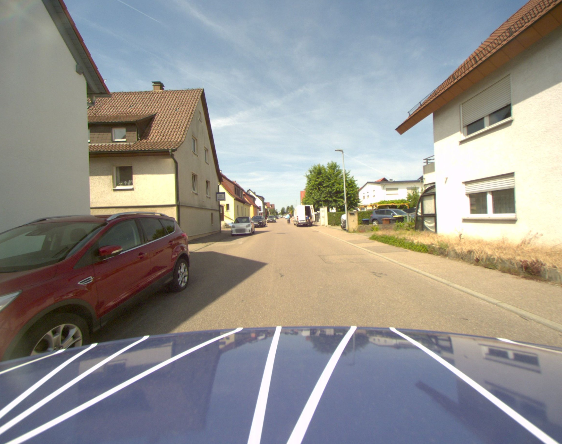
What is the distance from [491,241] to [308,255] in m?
5.74

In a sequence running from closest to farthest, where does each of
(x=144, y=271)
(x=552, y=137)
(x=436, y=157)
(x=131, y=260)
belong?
1. (x=131, y=260)
2. (x=144, y=271)
3. (x=552, y=137)
4. (x=436, y=157)

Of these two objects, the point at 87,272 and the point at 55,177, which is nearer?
the point at 87,272

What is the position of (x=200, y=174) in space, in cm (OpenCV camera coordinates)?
(-585, -345, 1597)

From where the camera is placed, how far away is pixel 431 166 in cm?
975

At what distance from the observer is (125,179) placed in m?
15.1

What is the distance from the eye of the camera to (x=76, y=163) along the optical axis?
627 cm

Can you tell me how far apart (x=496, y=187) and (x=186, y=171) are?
1429 centimetres

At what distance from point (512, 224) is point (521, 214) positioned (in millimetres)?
341

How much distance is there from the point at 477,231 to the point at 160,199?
1382cm

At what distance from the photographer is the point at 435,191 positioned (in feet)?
32.5

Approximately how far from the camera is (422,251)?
797 cm

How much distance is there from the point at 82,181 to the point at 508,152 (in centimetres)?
1211

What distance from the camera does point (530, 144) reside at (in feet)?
18.1

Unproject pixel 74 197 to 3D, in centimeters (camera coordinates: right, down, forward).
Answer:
(-585, -68, 621)

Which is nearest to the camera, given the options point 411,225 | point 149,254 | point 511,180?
point 149,254

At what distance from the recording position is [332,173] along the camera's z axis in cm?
2927

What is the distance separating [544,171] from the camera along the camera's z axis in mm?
5277

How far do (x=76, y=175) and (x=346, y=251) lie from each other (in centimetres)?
976

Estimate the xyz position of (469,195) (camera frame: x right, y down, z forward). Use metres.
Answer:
(6.32, -0.88, 7.42)

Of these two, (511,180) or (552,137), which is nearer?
(552,137)

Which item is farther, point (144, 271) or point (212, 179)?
point (212, 179)

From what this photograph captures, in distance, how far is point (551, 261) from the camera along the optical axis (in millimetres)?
4859
